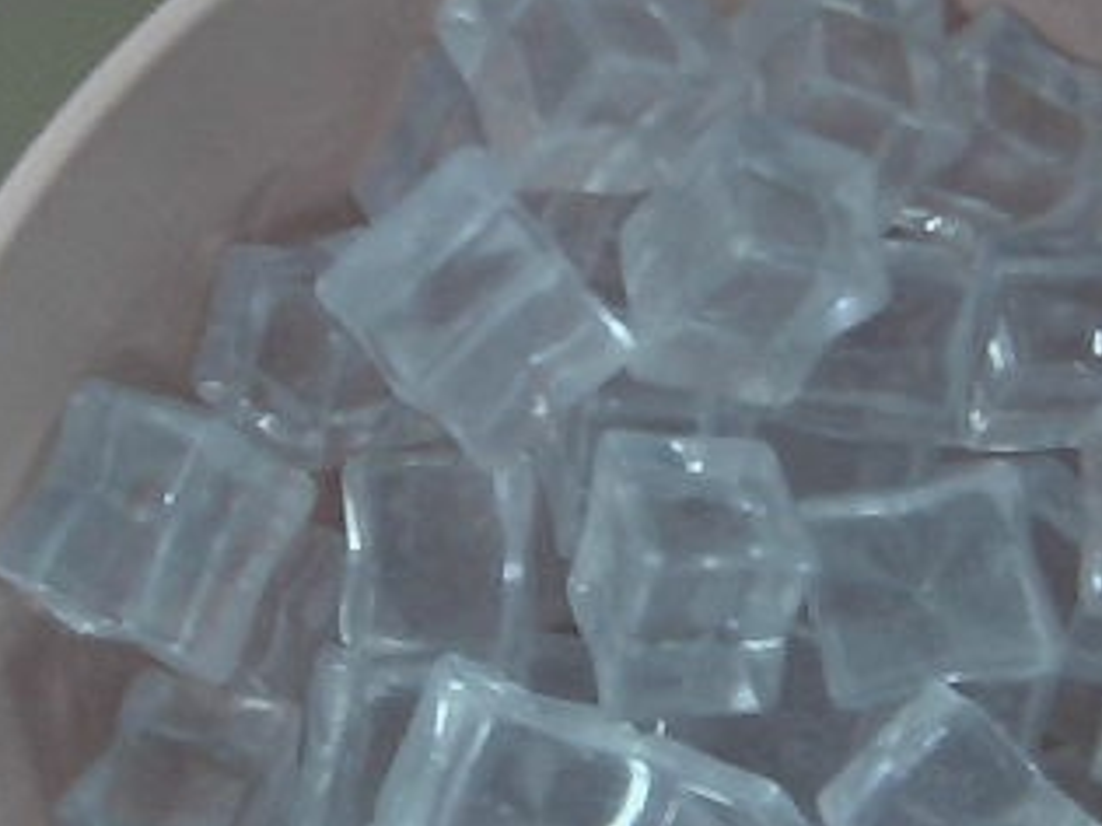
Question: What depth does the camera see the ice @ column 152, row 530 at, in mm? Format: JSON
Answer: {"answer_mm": 170}

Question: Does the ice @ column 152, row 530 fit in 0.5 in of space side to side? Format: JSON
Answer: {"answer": false}

